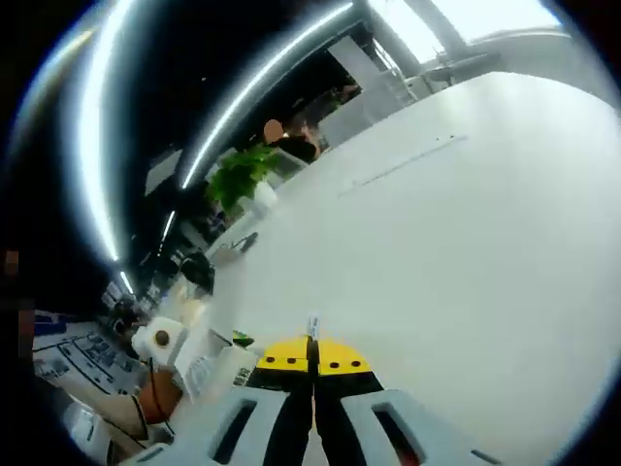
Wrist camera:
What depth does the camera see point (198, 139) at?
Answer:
approx. 3150 millimetres
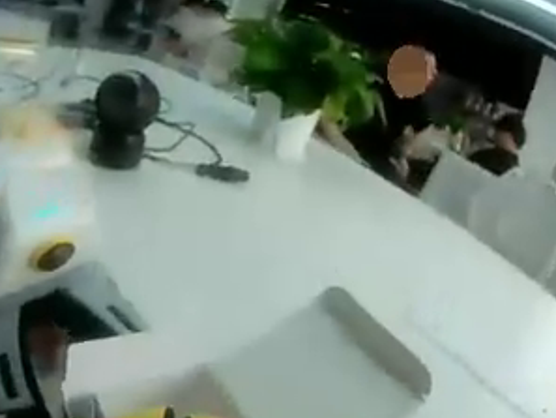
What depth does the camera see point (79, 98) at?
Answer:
approx. 800 millimetres
